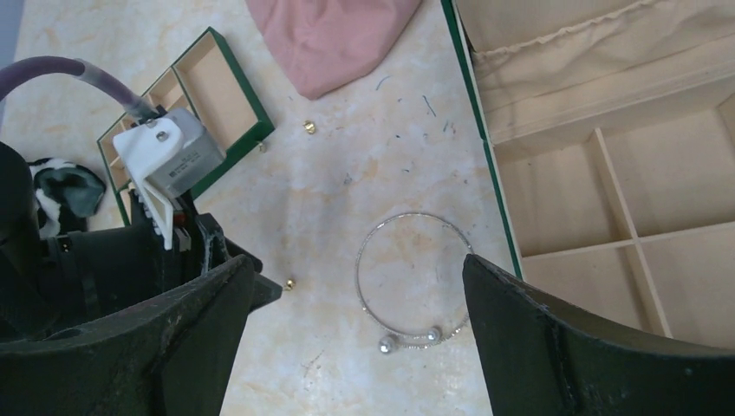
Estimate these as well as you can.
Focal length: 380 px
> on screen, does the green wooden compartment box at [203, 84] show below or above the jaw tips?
Above
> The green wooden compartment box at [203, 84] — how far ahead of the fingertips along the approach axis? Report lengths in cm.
32.7 cm
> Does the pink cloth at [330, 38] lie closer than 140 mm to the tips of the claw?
No
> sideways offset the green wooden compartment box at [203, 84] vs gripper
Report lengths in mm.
194 mm left
